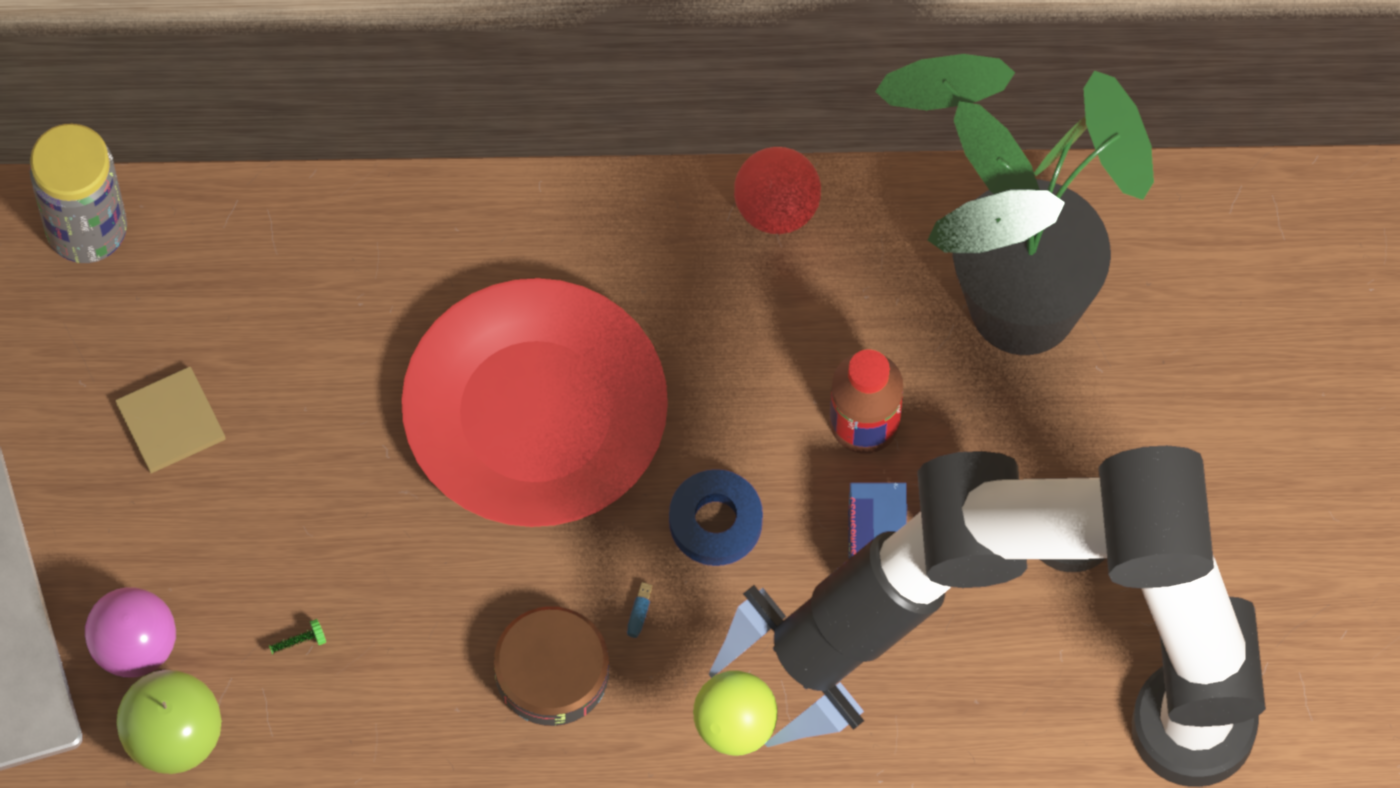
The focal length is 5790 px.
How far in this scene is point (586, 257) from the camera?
174.96 inches

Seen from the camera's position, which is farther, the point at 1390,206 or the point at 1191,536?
the point at 1390,206

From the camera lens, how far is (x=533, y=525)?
4340 mm

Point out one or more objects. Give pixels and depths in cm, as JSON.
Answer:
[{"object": "can", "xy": [551, 666], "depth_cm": 429.0}, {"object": "jar", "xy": [77, 193], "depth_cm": 431.6}]

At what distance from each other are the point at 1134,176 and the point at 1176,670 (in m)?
0.370

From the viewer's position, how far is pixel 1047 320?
4.312 m

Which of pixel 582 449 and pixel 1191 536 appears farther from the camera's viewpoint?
pixel 582 449

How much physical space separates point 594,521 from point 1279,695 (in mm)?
530

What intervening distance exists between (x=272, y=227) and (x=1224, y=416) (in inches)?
29.27

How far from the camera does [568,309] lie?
4.412 metres

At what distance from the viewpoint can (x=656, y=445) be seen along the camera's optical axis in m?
4.363

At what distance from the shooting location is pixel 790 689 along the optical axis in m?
4.321

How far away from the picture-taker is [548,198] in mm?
4461

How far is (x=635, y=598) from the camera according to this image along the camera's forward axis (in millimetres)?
4338

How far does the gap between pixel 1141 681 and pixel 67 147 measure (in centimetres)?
89.6

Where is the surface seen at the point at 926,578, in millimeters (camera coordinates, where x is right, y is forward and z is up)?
(158, 4032, -128)

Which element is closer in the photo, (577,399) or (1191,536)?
(1191,536)

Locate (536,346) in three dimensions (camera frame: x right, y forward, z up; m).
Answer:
(-0.125, 4.413, 0.036)
